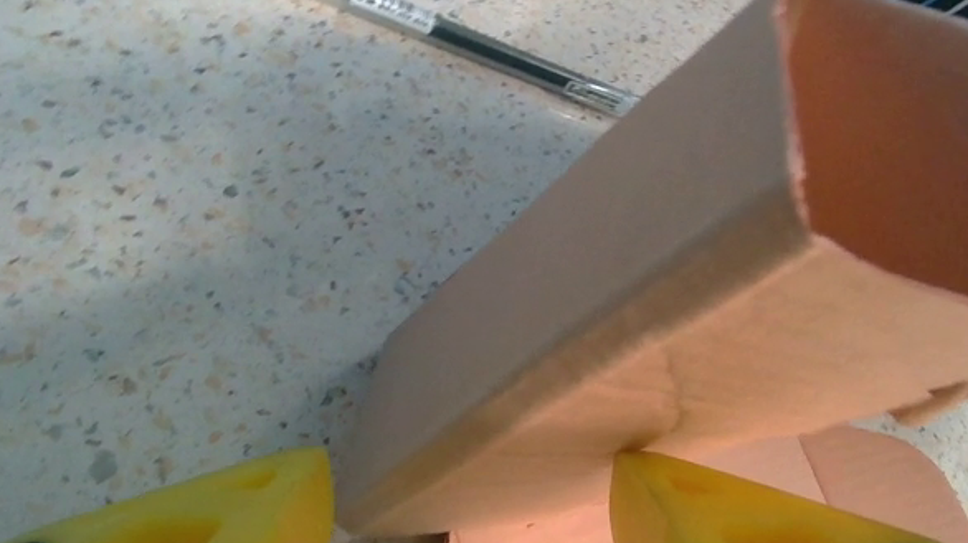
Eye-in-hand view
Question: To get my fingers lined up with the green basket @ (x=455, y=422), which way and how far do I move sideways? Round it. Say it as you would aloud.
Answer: Not in frame

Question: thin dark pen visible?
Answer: Yes

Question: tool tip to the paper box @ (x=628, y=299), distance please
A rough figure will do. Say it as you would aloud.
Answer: Forty-five millimetres

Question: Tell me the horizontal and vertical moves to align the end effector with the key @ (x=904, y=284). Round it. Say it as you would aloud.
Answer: Not in the image

